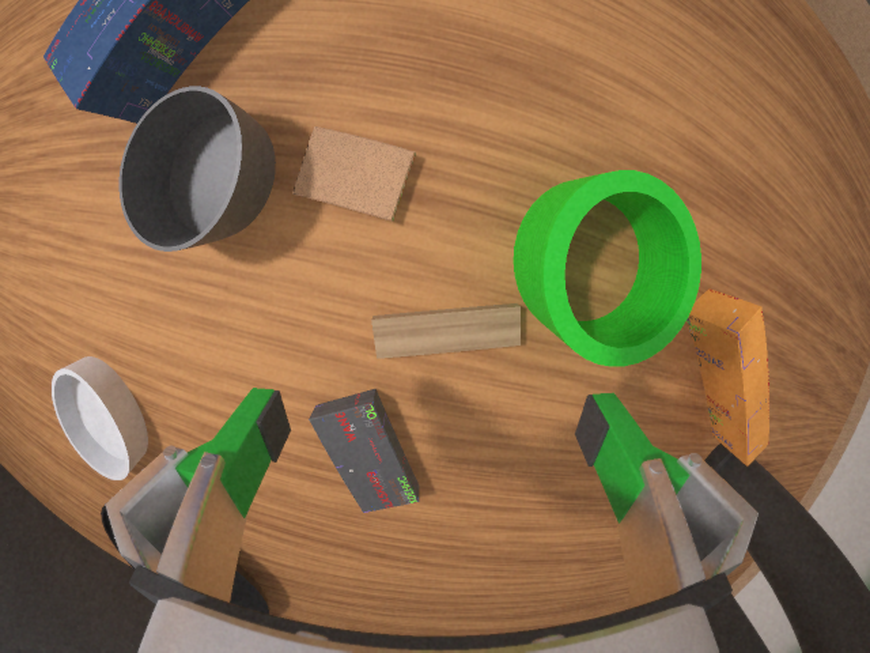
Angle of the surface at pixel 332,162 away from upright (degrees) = 90°
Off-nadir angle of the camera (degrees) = 17°
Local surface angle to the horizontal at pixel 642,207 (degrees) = 90°
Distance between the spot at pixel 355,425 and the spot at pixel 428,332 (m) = 0.069 metres
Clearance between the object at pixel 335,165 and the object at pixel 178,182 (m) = 0.015 metres
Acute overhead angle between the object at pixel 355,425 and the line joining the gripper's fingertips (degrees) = 72°
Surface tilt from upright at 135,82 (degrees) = 0°
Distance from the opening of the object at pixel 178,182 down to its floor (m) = 0.042 metres
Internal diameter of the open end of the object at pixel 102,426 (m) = 0.098 metres
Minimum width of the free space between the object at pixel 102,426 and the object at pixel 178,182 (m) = 0.142 metres
